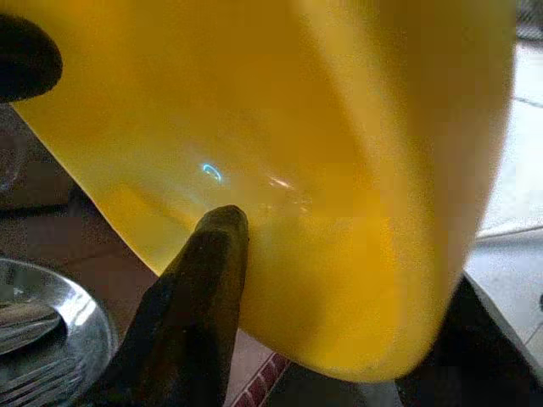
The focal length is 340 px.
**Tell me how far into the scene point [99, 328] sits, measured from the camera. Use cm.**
Maybe 20.8 cm.

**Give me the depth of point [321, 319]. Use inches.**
It's 3.0 in away.

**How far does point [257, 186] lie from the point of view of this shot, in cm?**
Close to 12.4 cm.

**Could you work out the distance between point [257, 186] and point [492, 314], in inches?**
Somewhere around 3.2 in.

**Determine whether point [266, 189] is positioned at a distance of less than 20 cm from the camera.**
yes

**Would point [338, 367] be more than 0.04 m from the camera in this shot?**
yes

